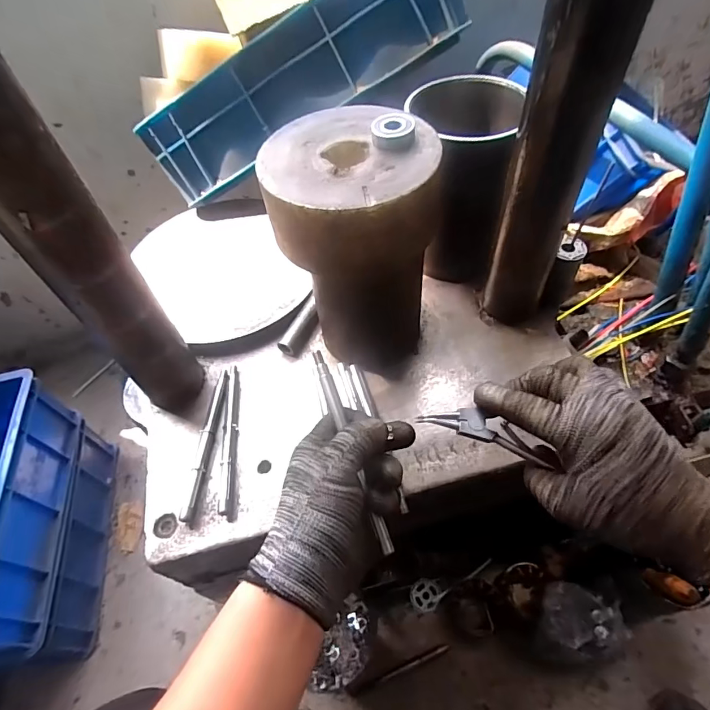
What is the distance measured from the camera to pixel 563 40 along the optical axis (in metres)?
0.30

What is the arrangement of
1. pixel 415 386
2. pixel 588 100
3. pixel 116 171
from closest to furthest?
pixel 588 100 < pixel 415 386 < pixel 116 171

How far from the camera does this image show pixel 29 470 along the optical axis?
27.21 inches

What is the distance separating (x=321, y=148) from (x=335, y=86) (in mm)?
254

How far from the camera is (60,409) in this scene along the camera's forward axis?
78.7cm

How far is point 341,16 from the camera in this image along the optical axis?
522 millimetres

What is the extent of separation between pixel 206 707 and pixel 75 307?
0.968ft

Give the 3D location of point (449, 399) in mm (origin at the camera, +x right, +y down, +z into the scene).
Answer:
(98, 46, 465)

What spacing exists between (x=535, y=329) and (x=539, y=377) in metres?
0.21

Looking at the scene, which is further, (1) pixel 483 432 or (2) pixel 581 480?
(1) pixel 483 432

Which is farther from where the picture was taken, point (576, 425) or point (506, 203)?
point (506, 203)

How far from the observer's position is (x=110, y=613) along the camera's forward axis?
0.77m

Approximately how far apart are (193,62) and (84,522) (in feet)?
2.60

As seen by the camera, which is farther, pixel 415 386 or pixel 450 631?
pixel 450 631

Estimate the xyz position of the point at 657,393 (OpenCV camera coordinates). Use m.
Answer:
(0.371, 0.047, 0.550)

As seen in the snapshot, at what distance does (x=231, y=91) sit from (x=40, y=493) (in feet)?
2.17

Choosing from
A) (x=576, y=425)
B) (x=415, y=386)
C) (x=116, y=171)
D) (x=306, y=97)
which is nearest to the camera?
(x=576, y=425)

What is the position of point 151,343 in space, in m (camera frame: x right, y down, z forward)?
(-0.193, -0.011, 0.424)

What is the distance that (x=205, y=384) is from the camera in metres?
0.50

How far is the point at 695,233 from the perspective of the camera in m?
0.47

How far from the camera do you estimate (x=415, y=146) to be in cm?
35.2

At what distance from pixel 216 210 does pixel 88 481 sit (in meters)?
0.59

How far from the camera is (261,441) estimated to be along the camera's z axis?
46.5 cm
